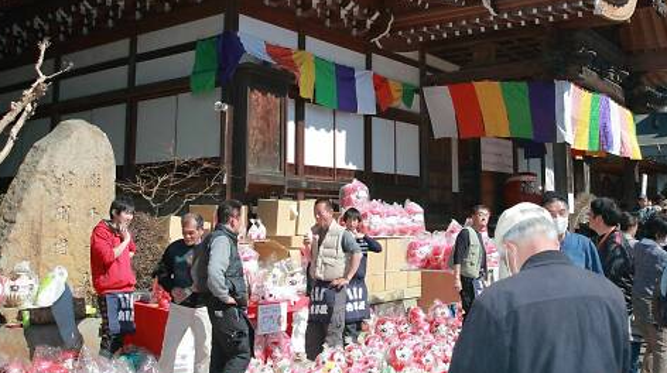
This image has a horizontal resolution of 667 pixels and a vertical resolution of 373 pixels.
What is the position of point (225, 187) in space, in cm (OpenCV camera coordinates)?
(-147, 1, 896)

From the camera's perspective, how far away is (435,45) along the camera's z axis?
11.9 meters

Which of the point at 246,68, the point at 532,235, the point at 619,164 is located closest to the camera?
the point at 532,235

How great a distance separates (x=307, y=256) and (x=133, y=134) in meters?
4.07

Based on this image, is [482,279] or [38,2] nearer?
[482,279]

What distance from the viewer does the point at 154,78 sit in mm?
10070

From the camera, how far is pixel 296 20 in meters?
9.87

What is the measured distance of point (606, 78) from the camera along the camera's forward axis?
11999 millimetres

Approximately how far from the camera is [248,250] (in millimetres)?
7214

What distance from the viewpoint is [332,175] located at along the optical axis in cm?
1027

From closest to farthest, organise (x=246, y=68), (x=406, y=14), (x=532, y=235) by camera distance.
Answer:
(x=532, y=235), (x=246, y=68), (x=406, y=14)

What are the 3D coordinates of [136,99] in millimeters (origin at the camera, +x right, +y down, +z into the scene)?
(-3041, -1353, 10265)

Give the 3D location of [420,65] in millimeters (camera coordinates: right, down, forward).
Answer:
(1664, -2297, 12005)

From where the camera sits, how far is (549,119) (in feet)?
33.3

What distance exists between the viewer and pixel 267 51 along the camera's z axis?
362 inches

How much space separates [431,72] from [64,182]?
7.08 m

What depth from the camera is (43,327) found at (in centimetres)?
663

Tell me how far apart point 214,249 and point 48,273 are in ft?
9.31

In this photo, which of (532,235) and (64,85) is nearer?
(532,235)

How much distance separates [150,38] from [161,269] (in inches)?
205

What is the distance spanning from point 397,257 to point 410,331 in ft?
7.84

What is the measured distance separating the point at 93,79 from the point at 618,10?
8.40m
